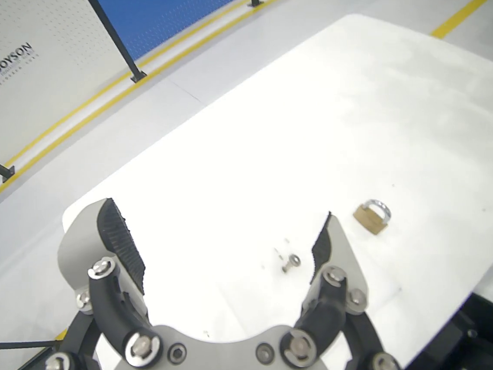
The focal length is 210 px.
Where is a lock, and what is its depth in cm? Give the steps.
Location: (371, 217)
Edges: (362, 203), (385, 226)
Apparent span = sqrt((385 - 362)^2 + (226 - 203)^2) = 33 px
Physical span: about 4.3 cm
Distance = focal length * physical span / apparent span = 210 * 4.3 / 33 = 27.4 cm
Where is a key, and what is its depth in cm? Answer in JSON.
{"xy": [290, 263], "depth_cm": 31.5}
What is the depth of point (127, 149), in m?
1.459
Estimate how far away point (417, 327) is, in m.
0.242
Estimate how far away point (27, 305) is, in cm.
112.7
